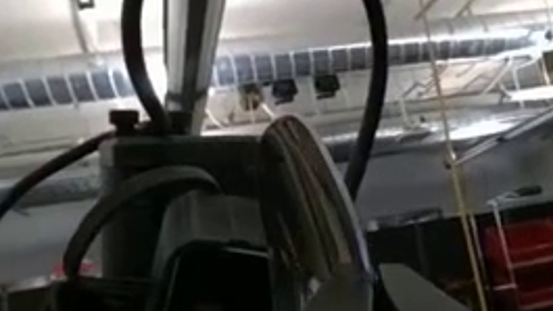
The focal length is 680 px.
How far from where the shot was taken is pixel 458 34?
444.2 cm

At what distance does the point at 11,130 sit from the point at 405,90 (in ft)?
9.136

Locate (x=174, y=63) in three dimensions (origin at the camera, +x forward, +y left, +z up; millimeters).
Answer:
(2862, 426, 383)

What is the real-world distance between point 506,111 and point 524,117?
15.7 centimetres

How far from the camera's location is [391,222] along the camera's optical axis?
5.031 m

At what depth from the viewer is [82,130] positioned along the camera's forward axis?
184.06 inches

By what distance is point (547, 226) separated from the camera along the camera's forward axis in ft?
16.082

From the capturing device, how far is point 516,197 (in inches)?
202.32

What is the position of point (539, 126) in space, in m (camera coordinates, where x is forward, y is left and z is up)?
(5.306, -2.106, 0.232)

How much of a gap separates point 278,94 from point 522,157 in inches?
78.65

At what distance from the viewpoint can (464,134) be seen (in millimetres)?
5227

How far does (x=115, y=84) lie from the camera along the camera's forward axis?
4.173 metres

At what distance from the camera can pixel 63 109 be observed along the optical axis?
4.371 m

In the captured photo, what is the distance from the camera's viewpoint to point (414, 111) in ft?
16.888

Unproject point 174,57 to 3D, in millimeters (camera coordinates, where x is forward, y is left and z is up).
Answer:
(2788, 414, 399)
